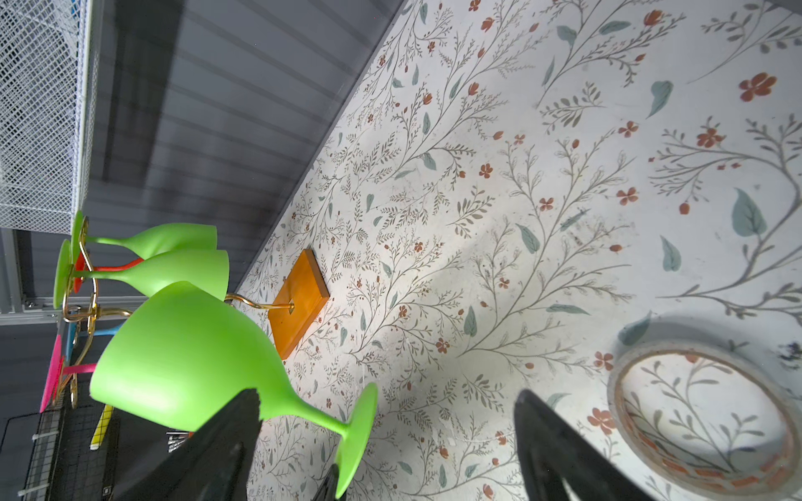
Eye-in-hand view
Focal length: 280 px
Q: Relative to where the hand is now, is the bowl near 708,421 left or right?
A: right
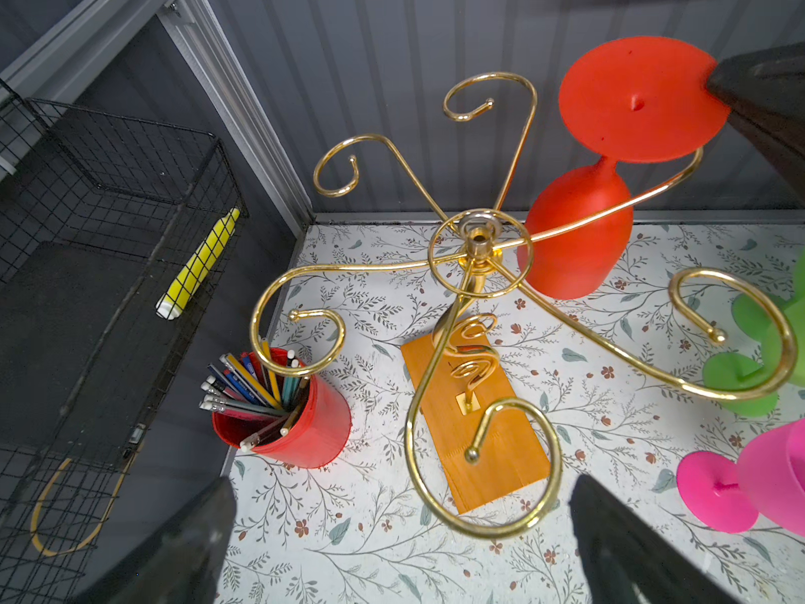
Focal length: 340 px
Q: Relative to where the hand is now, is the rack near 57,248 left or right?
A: left
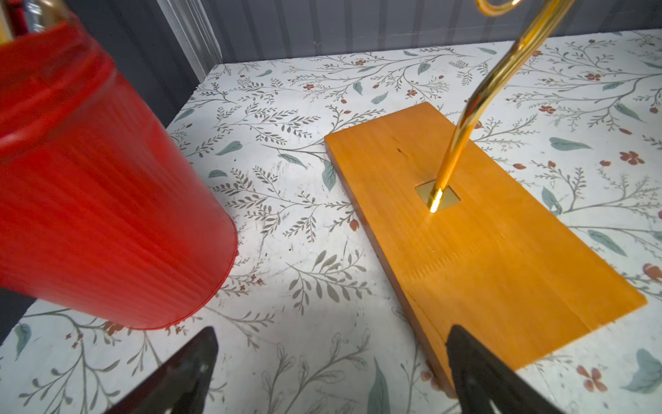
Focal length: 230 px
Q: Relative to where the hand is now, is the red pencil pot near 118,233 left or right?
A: left
